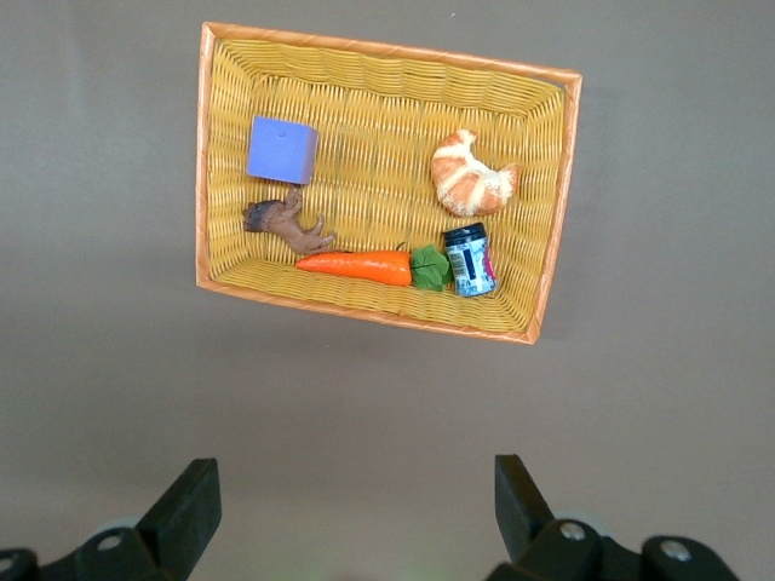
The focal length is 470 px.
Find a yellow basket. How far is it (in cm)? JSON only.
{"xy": [380, 103], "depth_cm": 54.2}
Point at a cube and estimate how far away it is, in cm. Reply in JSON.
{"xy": [281, 154], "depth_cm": 50.4}
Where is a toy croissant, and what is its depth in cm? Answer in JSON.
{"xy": [469, 188], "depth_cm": 51.1}
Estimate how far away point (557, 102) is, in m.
0.475
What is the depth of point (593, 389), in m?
0.586
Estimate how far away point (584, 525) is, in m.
0.105
